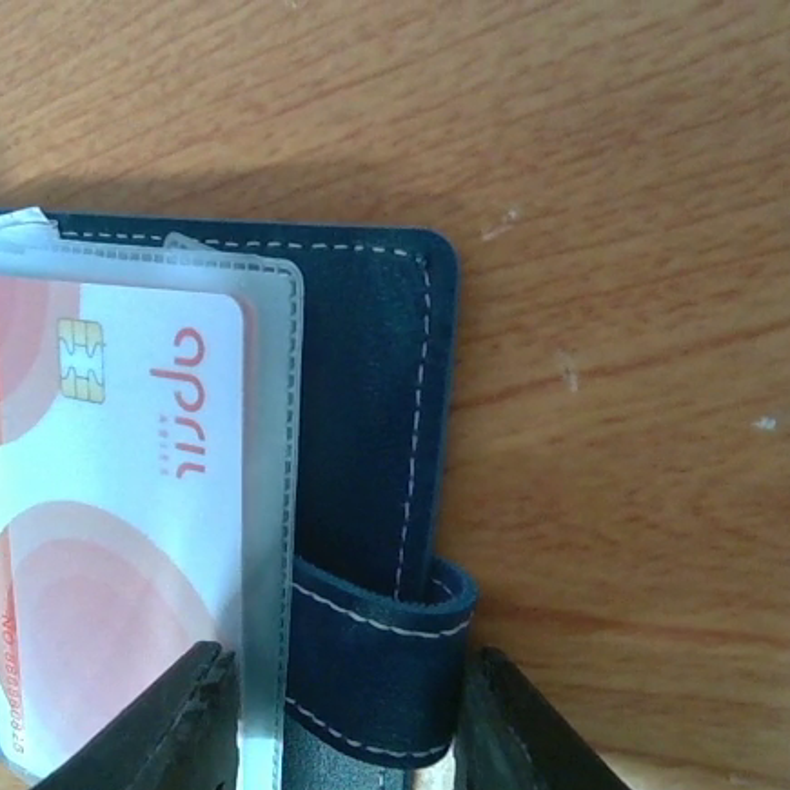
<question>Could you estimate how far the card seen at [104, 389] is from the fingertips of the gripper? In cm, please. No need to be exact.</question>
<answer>About 5 centimeters</answer>
